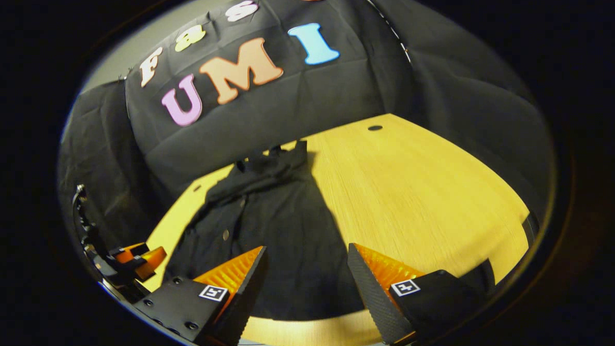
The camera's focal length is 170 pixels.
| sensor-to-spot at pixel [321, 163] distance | 45 centimetres |
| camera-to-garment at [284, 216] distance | 31 centimetres |
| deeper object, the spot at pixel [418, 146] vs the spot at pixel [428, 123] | the spot at pixel [428, 123] |
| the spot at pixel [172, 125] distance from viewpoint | 73 centimetres |
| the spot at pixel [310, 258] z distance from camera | 21 centimetres |
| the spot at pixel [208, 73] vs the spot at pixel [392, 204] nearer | the spot at pixel [392, 204] |
